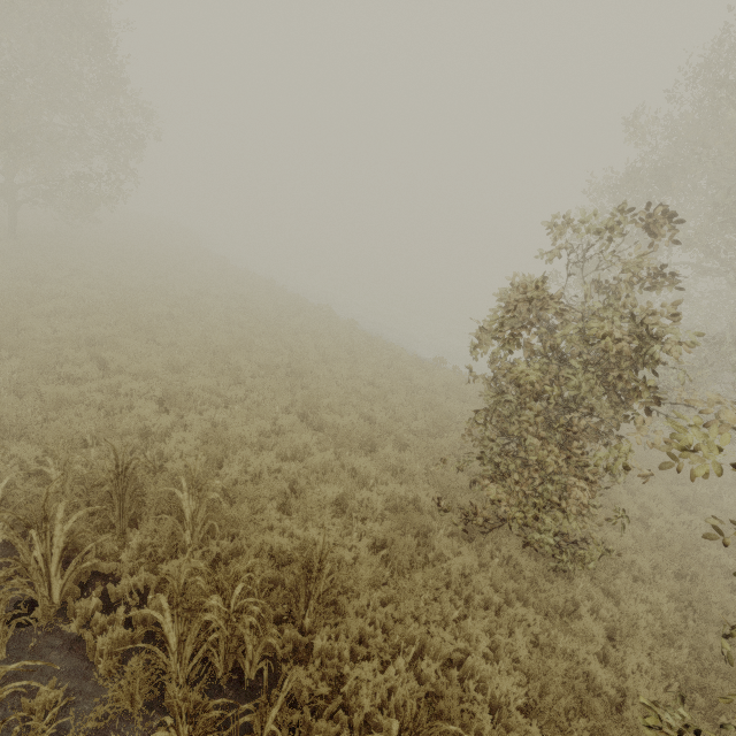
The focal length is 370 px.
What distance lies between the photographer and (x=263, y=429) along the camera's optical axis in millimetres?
8664

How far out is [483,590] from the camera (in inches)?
236

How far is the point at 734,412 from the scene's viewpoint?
2.88m

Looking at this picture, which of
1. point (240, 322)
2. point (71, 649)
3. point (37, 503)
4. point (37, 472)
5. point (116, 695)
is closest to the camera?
point (116, 695)

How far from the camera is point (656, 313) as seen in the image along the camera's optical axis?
4199 millimetres

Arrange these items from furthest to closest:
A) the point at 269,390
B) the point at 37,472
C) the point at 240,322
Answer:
the point at 240,322
the point at 269,390
the point at 37,472

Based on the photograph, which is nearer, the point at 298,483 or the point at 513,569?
the point at 513,569

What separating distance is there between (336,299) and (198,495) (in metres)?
22.3

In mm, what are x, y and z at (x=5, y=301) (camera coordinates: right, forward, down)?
(-10283, 10430, -1874)

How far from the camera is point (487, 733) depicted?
3992 millimetres

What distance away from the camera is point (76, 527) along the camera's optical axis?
5.33 metres

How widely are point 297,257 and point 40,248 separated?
30543 mm

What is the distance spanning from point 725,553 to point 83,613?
11625 mm

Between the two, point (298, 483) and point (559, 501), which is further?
point (298, 483)

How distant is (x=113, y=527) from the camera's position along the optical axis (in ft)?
18.9

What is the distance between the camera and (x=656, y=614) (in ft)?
20.8

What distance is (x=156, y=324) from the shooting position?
13086mm

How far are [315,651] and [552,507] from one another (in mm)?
3605

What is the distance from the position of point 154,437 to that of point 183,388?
60.3 inches

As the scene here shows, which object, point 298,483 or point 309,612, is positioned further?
point 298,483

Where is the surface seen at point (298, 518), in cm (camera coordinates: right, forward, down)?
(-121, 639, 260)

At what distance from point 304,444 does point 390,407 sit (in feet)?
12.9

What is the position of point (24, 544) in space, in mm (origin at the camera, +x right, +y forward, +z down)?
(-3729, 3998, 1918)
